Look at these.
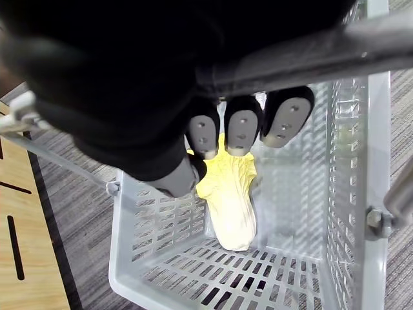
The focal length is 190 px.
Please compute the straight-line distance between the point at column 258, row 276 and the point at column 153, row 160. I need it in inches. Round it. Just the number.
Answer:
10
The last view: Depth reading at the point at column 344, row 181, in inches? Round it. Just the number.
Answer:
7
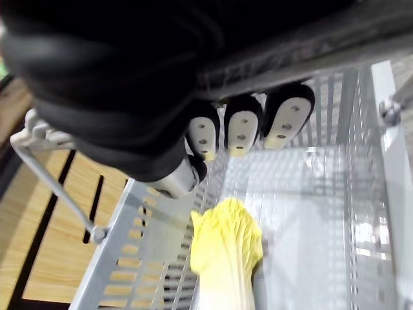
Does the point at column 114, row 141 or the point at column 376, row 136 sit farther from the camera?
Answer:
point at column 376, row 136
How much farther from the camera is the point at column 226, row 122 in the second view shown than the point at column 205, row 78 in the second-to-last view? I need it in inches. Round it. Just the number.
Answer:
1
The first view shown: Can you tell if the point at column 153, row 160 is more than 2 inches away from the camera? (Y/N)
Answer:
Y
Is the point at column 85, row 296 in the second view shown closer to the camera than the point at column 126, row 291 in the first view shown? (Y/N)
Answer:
Y
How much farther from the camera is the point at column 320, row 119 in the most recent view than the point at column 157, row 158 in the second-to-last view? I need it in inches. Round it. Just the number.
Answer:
8
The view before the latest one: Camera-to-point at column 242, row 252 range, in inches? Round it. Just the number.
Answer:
12
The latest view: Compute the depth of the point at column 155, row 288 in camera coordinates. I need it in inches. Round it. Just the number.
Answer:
9
